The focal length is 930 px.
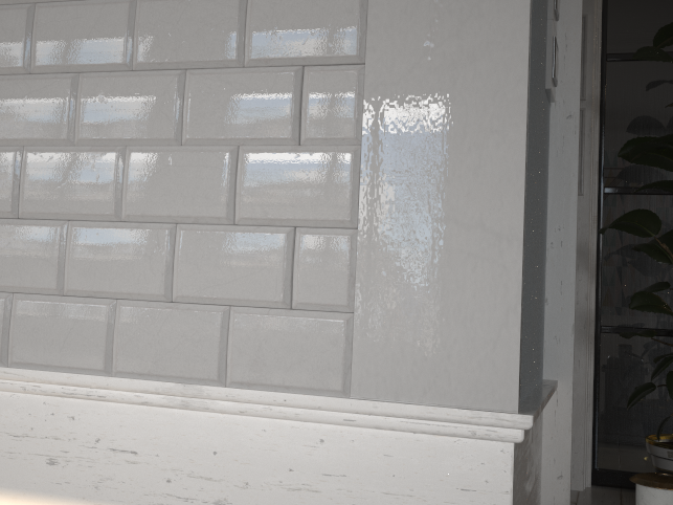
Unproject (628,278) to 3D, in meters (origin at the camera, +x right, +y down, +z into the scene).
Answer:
(1.21, 0.10, 3.91)

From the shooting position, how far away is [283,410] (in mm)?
1350

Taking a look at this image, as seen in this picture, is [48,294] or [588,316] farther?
[588,316]

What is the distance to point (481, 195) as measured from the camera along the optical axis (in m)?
1.27

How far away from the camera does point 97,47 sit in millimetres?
1455

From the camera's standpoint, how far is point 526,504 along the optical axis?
4.91ft

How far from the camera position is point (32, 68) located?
4.90 ft

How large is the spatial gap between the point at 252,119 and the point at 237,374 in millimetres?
377

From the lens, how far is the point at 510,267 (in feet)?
4.13

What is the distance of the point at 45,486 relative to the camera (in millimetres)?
1468

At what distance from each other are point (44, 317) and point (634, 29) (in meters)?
3.20

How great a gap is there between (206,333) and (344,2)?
0.53 m

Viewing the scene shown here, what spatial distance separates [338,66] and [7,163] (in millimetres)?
575

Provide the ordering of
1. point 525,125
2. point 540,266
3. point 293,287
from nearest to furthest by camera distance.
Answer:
point 525,125 → point 293,287 → point 540,266

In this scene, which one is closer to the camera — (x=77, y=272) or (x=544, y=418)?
(x=77, y=272)

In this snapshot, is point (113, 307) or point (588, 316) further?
point (588, 316)

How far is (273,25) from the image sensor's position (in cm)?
137

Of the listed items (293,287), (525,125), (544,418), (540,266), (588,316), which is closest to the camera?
(525,125)

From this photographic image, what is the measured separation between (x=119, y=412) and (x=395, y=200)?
21.4 inches

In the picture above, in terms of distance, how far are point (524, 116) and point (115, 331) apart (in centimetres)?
69

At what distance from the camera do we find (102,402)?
4.75 feet

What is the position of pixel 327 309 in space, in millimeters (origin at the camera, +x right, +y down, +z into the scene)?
(-14, 81, 1336)

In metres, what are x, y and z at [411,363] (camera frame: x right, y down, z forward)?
(0.10, 0.15, 1.29)
